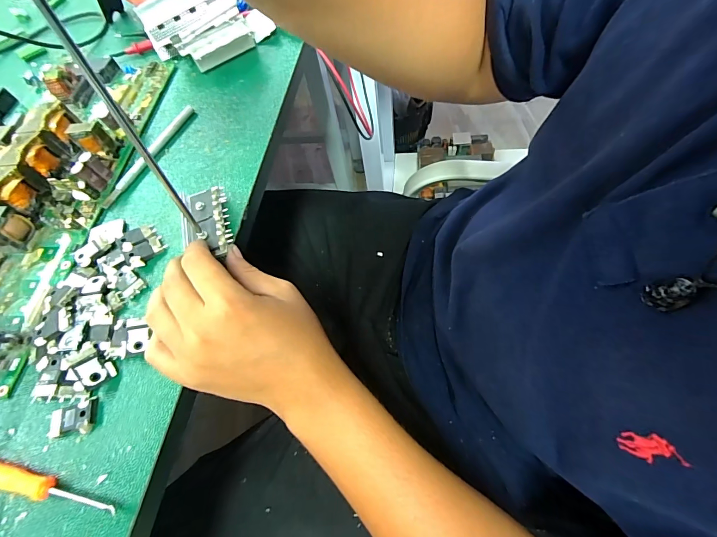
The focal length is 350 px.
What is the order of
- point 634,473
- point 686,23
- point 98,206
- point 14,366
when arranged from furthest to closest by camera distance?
point 98,206, point 14,366, point 634,473, point 686,23

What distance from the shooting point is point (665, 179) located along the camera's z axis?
15.3 centimetres

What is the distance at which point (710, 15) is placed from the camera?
0.466 feet

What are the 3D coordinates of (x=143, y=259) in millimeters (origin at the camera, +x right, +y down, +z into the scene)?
(-169, -7, 276)

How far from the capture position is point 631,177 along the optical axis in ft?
0.550

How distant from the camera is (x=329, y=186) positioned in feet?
3.552

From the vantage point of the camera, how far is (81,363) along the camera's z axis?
230 mm

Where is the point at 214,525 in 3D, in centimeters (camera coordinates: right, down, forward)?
(-15.5, 27.7, 37.8)

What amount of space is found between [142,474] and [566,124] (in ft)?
1.114

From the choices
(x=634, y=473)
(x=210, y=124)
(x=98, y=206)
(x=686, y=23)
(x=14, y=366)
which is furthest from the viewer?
(x=210, y=124)

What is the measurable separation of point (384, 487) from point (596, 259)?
0.181m

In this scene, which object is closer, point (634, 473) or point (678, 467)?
point (678, 467)

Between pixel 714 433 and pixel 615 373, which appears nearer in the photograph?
pixel 714 433

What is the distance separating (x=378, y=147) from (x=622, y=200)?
38.76 inches

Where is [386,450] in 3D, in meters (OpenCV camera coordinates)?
(0.017, 0.113, 0.217)

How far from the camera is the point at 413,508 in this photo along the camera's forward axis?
0.211 meters

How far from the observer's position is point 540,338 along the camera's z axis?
0.250 metres

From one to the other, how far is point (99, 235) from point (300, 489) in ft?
1.018

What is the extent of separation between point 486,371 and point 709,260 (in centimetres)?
18.3

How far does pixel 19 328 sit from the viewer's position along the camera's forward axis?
0.864ft

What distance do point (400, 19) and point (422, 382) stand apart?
1.067 ft

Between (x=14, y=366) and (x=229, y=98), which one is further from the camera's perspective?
(x=229, y=98)

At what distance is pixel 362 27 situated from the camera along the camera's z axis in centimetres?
21.3
